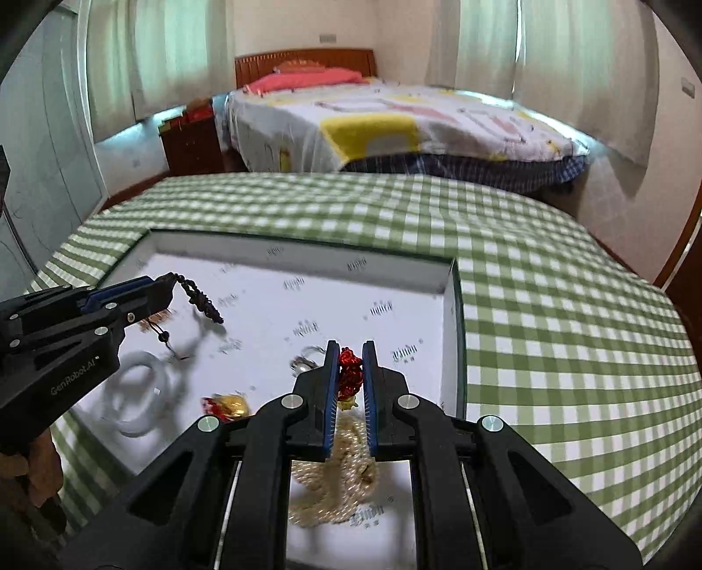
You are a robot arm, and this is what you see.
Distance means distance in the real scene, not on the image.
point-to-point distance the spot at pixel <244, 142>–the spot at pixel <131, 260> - 1.24 m
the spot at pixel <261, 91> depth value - 1.48 m
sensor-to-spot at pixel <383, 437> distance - 0.06 m
